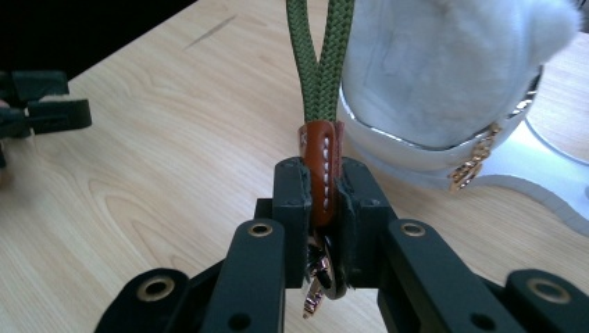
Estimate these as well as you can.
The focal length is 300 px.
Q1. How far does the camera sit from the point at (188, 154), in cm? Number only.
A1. 28.4

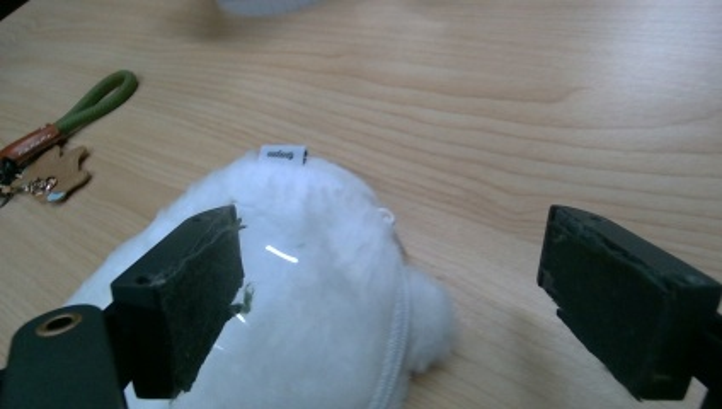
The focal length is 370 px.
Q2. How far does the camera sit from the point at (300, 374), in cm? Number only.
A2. 10.1

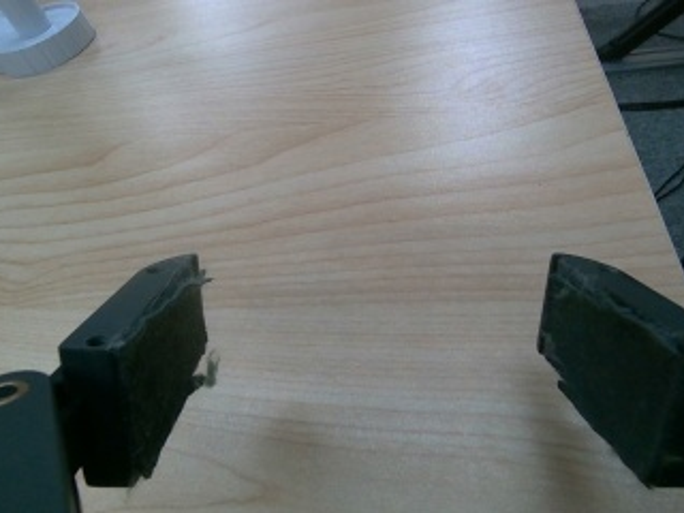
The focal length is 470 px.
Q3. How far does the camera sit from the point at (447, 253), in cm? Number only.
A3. 13.9

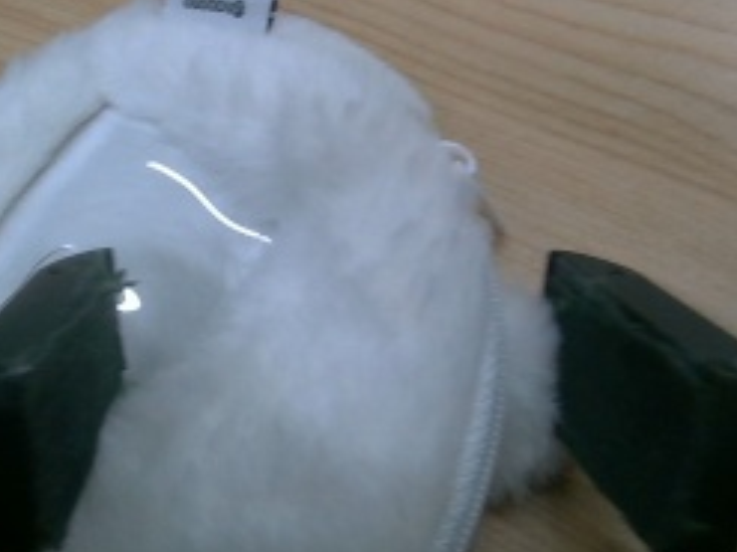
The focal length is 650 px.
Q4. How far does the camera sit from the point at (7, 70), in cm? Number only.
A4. 14.8

